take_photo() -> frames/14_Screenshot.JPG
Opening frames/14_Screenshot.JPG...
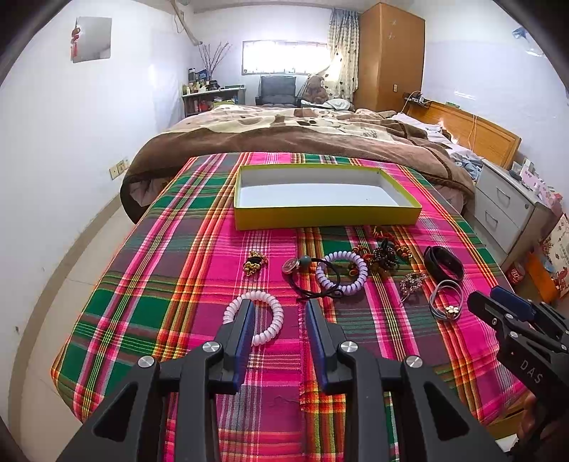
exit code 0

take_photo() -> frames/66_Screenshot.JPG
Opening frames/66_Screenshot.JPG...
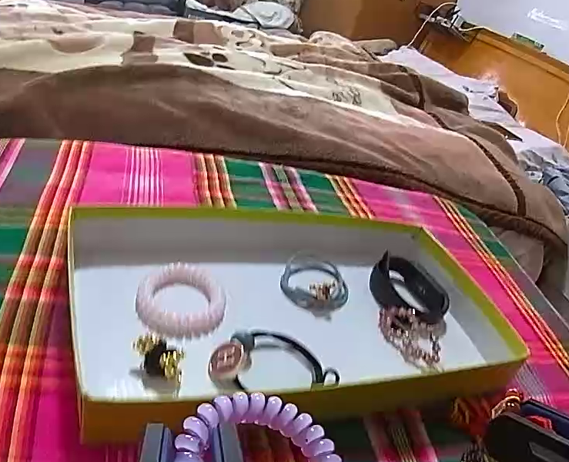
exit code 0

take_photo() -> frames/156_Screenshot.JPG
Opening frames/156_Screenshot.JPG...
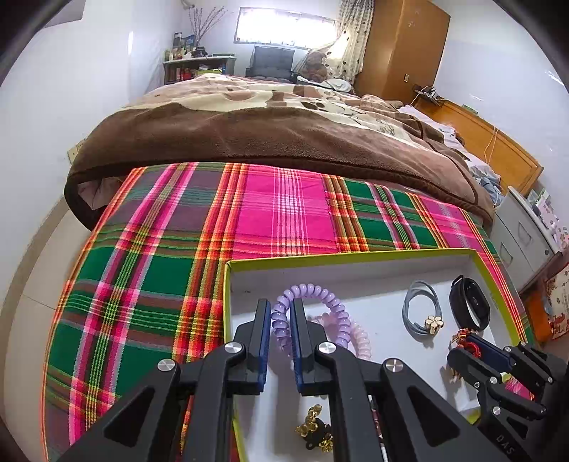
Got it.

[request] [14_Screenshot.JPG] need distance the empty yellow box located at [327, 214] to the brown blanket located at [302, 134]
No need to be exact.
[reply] 75 cm.
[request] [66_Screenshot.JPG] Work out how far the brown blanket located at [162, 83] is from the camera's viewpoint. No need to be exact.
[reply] 84 cm.
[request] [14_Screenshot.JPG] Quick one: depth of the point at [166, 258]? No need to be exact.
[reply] 24 cm.
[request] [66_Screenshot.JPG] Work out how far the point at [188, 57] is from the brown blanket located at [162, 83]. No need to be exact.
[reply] 24 cm.
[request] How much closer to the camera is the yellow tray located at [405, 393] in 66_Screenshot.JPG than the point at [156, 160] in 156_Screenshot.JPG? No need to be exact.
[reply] 21 cm.
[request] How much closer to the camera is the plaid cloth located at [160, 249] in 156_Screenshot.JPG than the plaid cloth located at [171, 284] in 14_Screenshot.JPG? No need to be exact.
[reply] 4 cm.
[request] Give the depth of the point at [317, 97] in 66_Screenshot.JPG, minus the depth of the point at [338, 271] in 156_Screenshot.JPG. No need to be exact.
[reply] 94 cm.
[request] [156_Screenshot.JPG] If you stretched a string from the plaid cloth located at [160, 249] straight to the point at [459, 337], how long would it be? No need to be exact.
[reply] 28 cm.
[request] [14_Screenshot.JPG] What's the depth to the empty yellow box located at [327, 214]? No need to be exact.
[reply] 27 cm.
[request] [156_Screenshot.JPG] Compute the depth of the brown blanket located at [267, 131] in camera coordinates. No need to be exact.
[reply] 52 cm.
